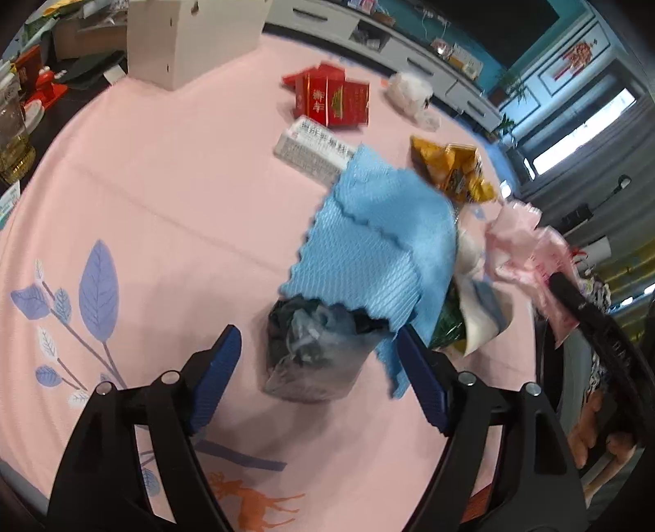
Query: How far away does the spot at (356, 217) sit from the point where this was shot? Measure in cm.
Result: About 19.0 centimetres.
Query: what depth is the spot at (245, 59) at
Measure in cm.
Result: Maybe 26.4 centimetres.
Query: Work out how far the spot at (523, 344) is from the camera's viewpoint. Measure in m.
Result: The spot at (523, 344) sits about 0.285 metres away.
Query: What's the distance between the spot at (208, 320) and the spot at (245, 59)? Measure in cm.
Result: Around 35.5 centimetres.
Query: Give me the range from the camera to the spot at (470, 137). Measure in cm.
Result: It's about 46.8 centimetres away.
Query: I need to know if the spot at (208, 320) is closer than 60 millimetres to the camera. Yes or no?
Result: no
